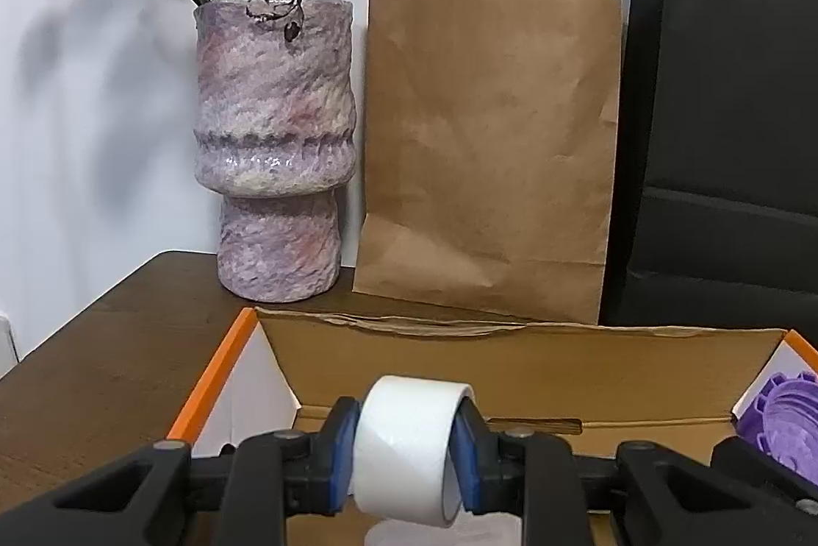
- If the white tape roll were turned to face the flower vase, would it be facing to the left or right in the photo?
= left
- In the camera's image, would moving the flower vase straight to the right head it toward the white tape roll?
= yes
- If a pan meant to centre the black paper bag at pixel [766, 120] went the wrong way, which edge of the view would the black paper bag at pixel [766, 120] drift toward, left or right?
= right
